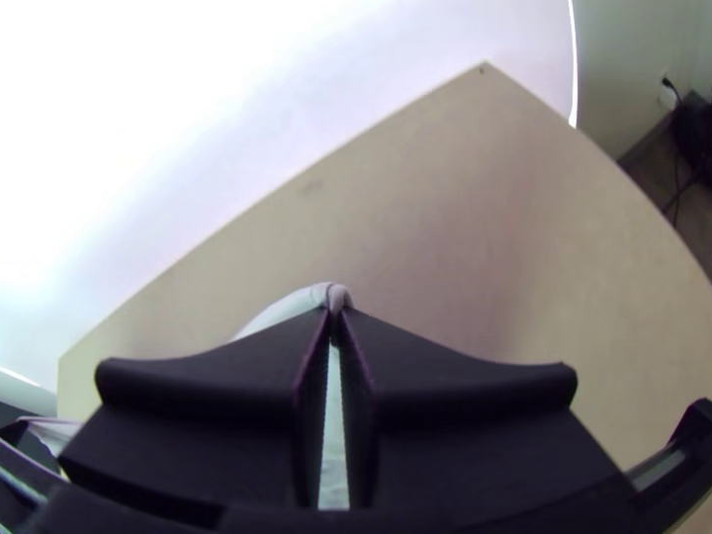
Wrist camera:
**Question:** Check whether the distance from the camera to pixel (368, 293) is below 30 inches.
**Answer:** Yep.

**Question:** how far between pixel (421, 464) and pixel (451, 306)
Use a full sentence.
**Answer:** The straight-line distance between pixel (421, 464) and pixel (451, 306) is 10.8 inches.

**Question:** Which has more distance from the camera: pixel (215, 20) or pixel (421, 464)? Use a full sentence.
**Answer:** As for pixel (421, 464) and pixel (215, 20), the farther away is pixel (215, 20).

**Question:** How far is pixel (57, 288) from me, looking through this camera? Use a full sentence.
**Answer:** From the viewpoint of this photo, pixel (57, 288) is 19.5 inches away.

